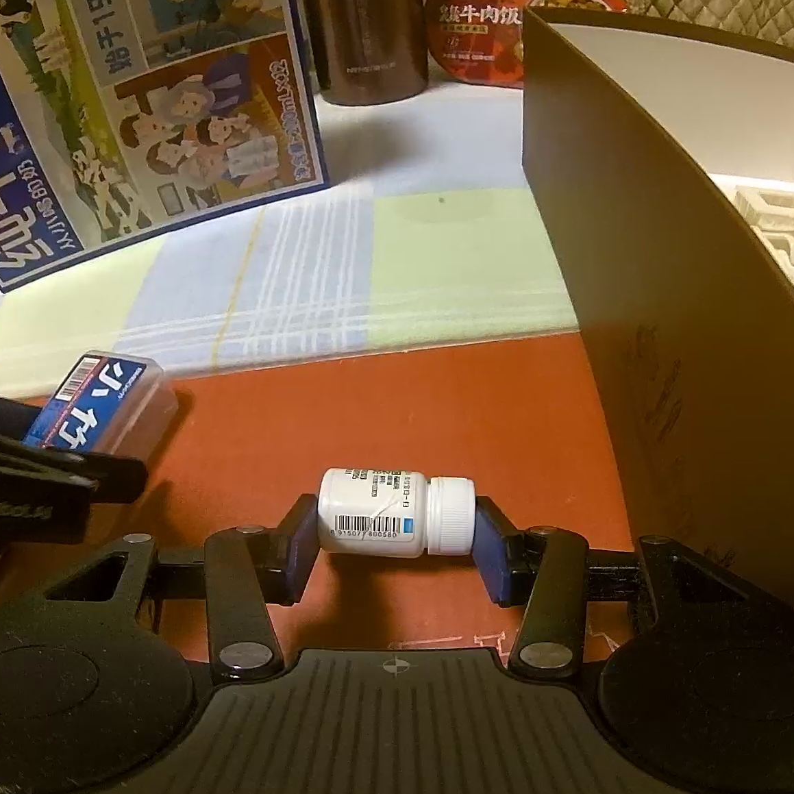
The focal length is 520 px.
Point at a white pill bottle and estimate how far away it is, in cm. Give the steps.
Location: (397, 514)
Edges: (393, 556), (398, 471)
Apparent size = sqrt((398 - 393)^2 + (556 - 471)^2) = 85 px
Actual size ≈ 2.3 cm
Distance = focal length * actual size / apparent size = 520 * 2.3 / 85 = 14.1 cm
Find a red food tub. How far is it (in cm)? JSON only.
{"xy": [485, 27], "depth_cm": 40.0}
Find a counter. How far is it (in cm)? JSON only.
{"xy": [397, 418], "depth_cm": 21.0}
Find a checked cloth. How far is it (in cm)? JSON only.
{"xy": [274, 281], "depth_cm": 27.4}
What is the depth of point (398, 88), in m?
0.421
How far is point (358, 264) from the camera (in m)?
0.275
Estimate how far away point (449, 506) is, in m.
0.131
